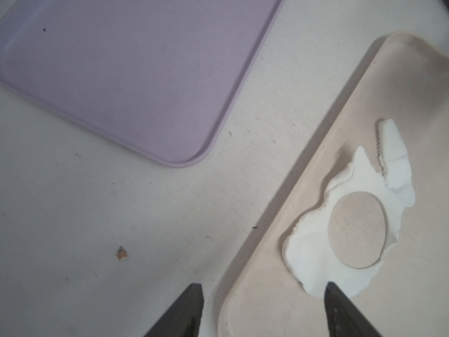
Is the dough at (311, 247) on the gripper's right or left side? right
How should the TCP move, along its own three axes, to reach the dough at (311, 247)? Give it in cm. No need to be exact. 7cm right, 5cm down, 7cm forward
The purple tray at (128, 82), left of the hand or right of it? left
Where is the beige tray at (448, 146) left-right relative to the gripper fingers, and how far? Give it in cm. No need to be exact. 24cm right
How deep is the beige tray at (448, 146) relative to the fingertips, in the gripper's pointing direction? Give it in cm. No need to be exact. about 15cm
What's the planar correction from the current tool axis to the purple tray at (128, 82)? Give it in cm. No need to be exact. 12cm left, 8cm up
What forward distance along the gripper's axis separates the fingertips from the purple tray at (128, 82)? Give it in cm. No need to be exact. about 15cm
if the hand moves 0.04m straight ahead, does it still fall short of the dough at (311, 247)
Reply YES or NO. YES
